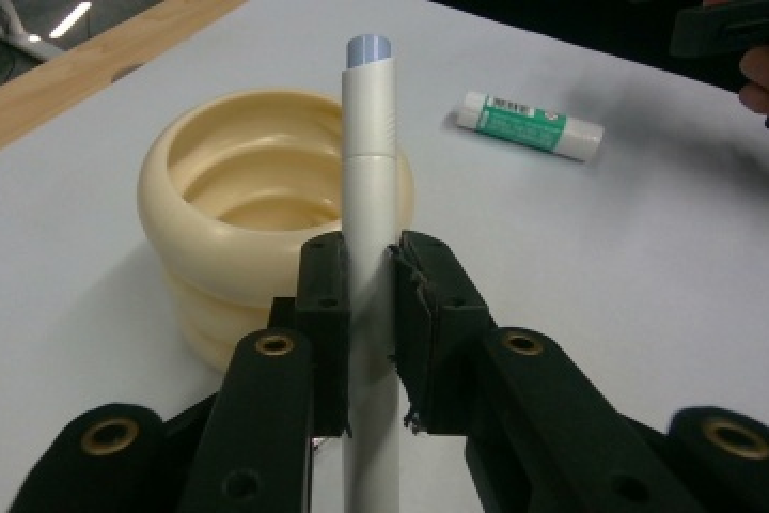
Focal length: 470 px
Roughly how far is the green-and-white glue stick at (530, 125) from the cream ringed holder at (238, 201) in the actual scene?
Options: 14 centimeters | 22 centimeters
22 centimeters

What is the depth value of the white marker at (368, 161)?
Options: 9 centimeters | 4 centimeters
9 centimeters

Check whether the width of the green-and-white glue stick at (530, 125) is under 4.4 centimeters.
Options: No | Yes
Yes

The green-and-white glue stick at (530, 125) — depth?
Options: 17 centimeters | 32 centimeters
32 centimeters

